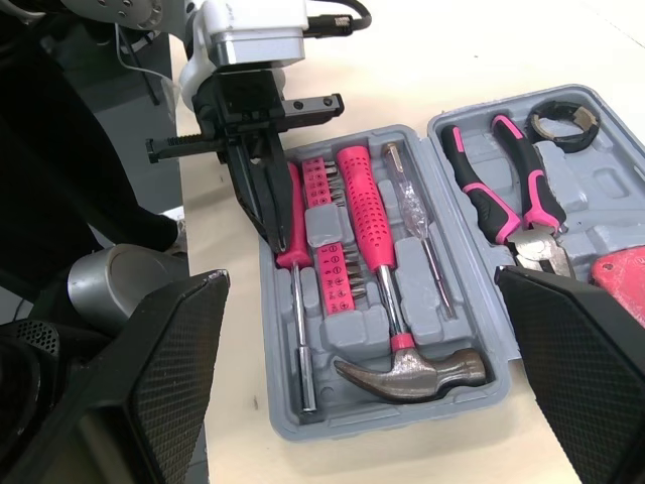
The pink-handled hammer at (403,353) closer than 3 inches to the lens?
No
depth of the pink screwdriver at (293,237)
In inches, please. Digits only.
9.7
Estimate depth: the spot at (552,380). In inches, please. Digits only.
3.0
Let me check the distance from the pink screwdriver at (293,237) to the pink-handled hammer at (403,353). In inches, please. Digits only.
3.7
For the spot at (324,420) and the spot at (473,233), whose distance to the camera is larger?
spot at (473,233)
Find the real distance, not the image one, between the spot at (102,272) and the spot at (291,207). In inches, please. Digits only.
8.5
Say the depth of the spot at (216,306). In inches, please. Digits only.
3.6
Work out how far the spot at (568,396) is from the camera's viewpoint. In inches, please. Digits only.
2.8
